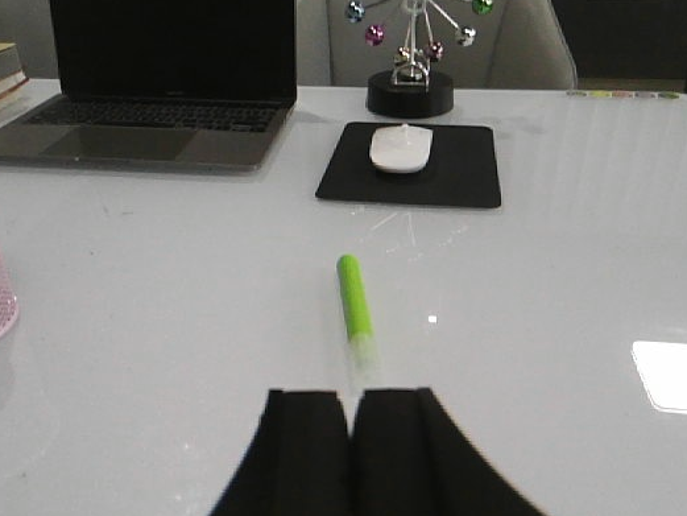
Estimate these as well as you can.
- distance the spot at (x=352, y=507) to the spot at (x=256, y=100) (centimetres): 74.9
- farthest of the spot at (x=545, y=169) and the spot at (x=352, y=507): spot at (x=545, y=169)
- closest to lens, the spot at (x=368, y=250) or the spot at (x=256, y=100): spot at (x=368, y=250)
- distance from camera to the spot at (x=191, y=502) (centimetres): 30.3
- which nearer the spot at (x=5, y=16) or the spot at (x=390, y=240): spot at (x=390, y=240)
- straight-line distance the spot at (x=191, y=502) to the spot at (x=390, y=240) (centimetres): 27.2
- Euclidean the spot at (x=5, y=16)–the spot at (x=545, y=169) (centimetres): 99.4
